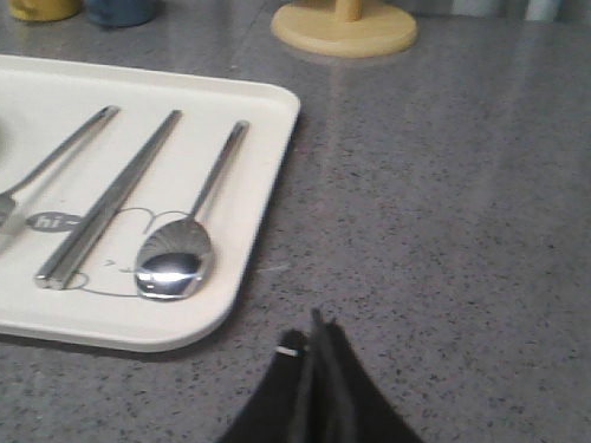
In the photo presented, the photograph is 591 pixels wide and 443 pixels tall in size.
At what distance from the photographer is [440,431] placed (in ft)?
0.75

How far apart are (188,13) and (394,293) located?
45.8cm

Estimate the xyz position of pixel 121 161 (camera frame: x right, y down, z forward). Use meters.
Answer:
(-0.113, -0.039, 0.379)

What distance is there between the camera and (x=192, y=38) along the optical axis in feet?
1.86

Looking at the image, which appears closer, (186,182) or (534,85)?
(186,182)

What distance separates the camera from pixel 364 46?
550 millimetres

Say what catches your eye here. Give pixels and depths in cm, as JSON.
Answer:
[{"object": "tray", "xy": [262, 186], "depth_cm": 36.2}, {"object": "fork", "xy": [1, 220], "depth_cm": 30.3}]

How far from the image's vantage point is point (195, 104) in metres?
0.45

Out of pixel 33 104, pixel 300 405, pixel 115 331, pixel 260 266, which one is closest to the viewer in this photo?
pixel 300 405

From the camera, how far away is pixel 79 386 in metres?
0.24

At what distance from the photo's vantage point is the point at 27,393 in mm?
237

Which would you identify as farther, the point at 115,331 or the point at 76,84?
the point at 76,84

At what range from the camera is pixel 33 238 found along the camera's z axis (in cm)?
31.3

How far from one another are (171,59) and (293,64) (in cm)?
10.9

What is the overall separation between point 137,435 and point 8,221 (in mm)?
162

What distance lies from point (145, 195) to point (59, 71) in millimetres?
194

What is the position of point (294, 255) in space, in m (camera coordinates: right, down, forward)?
(0.000, 0.018, 0.311)

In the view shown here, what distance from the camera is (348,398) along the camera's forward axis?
0.09m
